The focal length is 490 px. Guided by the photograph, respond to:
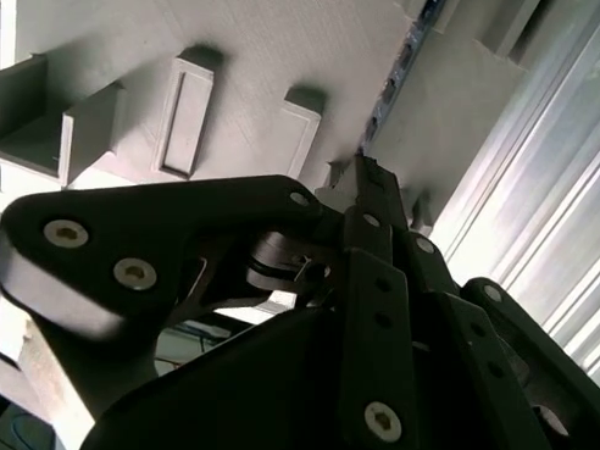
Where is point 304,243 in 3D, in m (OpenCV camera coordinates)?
(0.001, 0.004, 0.113)

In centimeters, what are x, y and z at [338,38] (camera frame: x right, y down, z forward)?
(1.6, -7.7, 19.7)

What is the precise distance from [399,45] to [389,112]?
29 mm

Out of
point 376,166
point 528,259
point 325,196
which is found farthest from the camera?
point 528,259

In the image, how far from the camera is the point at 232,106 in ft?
0.713

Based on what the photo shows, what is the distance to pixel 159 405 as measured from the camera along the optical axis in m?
0.064

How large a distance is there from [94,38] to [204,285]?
154mm

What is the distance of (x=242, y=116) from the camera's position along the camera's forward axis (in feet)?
0.720

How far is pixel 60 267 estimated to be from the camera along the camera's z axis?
2.87 inches

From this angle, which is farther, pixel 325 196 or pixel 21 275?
pixel 325 196

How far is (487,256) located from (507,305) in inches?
5.56

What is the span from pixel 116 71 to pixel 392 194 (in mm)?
140

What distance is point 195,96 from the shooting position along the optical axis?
20.7 centimetres

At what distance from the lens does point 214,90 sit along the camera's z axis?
8.44 inches

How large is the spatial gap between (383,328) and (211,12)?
162mm

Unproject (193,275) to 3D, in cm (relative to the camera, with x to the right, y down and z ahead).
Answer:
(-2.2, 1.0, 10.1)

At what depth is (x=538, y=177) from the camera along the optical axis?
8.85 inches

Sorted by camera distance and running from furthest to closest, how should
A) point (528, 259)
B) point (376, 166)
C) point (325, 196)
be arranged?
point (528, 259), point (376, 166), point (325, 196)

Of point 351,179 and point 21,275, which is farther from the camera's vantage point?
point 351,179

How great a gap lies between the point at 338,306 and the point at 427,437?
0.027m

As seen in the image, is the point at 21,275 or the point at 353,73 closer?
the point at 21,275

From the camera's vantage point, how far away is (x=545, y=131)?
212 millimetres

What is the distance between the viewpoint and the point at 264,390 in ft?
0.238
